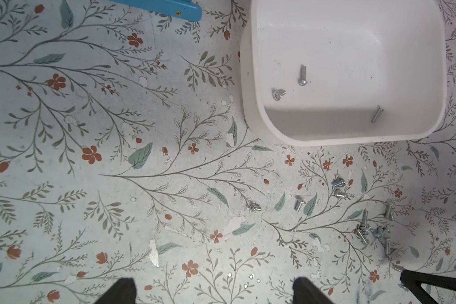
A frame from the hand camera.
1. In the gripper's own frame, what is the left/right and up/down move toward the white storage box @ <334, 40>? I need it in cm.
Shift 15.6 cm right and 11.3 cm up.
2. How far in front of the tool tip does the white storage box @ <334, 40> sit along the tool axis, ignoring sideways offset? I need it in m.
About 0.257 m along the axis.
